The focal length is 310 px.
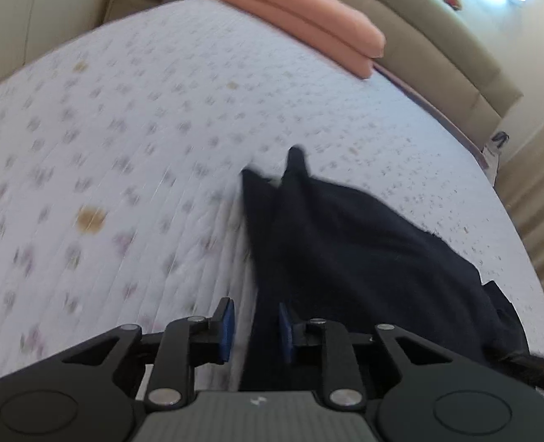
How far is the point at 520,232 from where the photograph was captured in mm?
1577

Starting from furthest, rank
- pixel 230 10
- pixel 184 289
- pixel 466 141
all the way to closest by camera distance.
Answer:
pixel 466 141 → pixel 230 10 → pixel 184 289

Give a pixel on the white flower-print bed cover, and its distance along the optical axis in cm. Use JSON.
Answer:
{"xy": [92, 145], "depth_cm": 21.1}

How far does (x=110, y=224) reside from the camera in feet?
0.603

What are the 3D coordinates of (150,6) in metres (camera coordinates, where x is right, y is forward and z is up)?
(-0.587, 1.164, 1.060)

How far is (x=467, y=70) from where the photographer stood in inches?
55.24

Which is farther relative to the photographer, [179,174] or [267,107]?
[267,107]

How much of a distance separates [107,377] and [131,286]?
0.382 feet

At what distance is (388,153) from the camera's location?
584mm

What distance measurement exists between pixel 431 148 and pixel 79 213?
3.239 feet

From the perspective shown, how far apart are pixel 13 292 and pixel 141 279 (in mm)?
82

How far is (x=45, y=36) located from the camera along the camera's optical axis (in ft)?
2.897

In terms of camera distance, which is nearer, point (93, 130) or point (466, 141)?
point (93, 130)

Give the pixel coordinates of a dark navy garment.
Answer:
(362, 261)

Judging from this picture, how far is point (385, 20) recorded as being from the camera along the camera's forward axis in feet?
4.167

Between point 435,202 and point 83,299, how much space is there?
2.006ft

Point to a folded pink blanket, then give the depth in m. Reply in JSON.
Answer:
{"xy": [299, 20], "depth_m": 0.875}

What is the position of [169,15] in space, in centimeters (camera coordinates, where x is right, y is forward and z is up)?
(-20.2, 49.4, 41.2)

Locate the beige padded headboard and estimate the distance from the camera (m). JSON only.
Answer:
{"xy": [424, 20], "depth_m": 1.259}

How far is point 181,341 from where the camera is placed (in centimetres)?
8.2

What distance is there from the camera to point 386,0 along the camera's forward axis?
121.8cm
